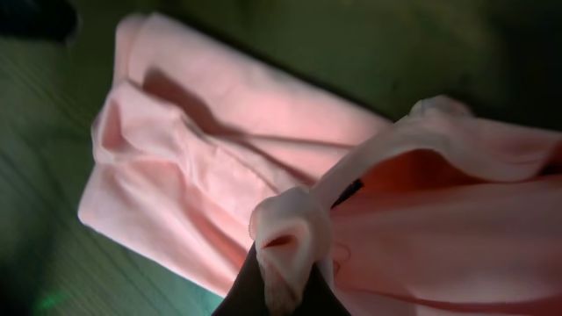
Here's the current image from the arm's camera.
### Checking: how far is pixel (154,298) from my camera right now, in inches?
approximately 8.8 inches

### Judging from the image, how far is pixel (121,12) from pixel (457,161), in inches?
approximately 11.1 inches

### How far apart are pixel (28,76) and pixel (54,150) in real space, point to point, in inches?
approximately 3.3 inches

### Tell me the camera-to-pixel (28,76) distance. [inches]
approximately 11.0 inches

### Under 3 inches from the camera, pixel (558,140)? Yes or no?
no

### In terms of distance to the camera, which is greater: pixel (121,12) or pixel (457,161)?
pixel (121,12)

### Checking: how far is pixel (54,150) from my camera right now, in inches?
approximately 10.4 inches

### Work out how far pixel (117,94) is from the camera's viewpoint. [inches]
approximately 7.5 inches

